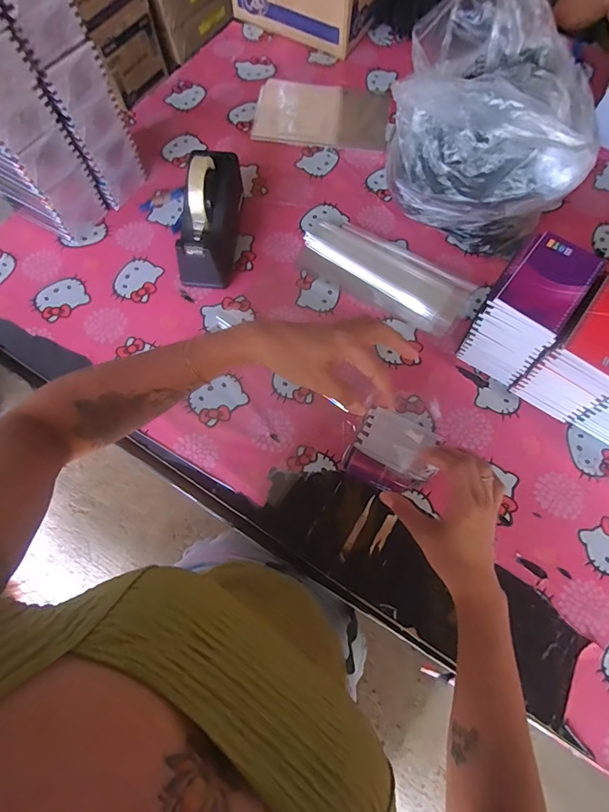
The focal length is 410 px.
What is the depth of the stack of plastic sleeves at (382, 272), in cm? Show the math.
Endpoints: (305, 233), (472, 317)
Actual span ≈ 31.6 cm
Span in the image = √((472 − 305)² + (317 − 233)²) = 187 px
Distance from the camera = focal length × actual span / span in the image = 410 × 31.6 / 187 = 69.3 cm
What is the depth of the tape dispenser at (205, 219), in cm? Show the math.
Endpoints: (220, 151), (199, 287)
Actual span ≈ 21.8 cm
Span in the image = √((220 − 199)² + (287 − 151)²) = 138 px
Distance from the camera = focal length × actual span / span in the image = 410 × 21.8 / 138 = 64.8 cm
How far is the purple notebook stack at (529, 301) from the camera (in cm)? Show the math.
Endpoints: (572, 244), (485, 374)
Actual span ≈ 21.5 cm
Span in the image = √((572 − 485)² + (374 − 244)²) = 156 px
Distance from the camera = focal length × actual span / span in the image = 410 × 21.5 / 156 = 56.5 cm
